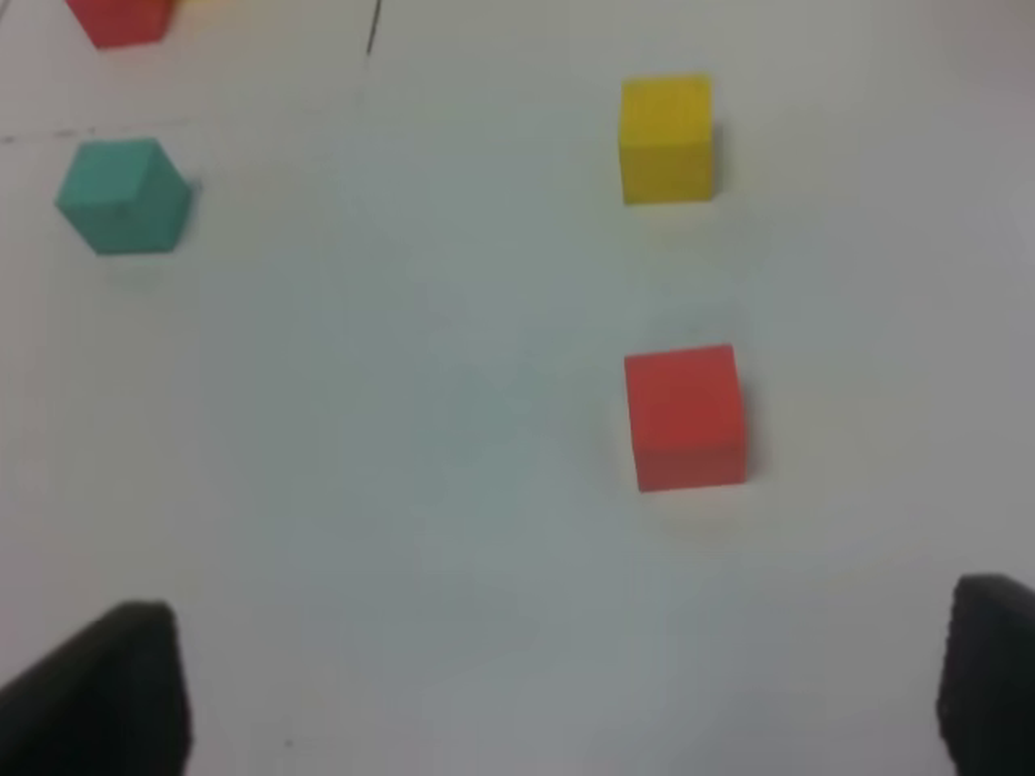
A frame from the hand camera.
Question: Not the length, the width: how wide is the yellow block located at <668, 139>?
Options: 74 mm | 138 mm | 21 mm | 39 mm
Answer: 39 mm

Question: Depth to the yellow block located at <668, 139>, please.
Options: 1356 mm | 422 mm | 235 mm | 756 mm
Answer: 422 mm

